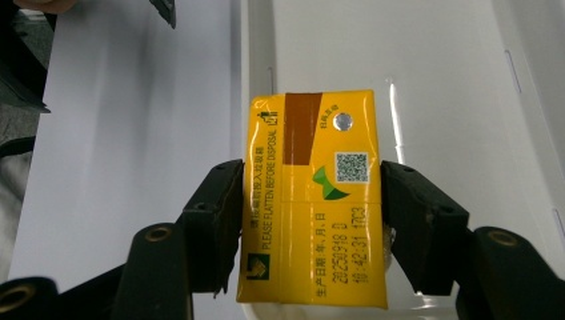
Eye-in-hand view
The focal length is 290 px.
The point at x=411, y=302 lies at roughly 6.6 in from the camera.
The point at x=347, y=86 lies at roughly 8.4 in from the camera.
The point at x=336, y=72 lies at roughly 8.6 in from the camera.
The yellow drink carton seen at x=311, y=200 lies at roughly 3.3 in from the camera.
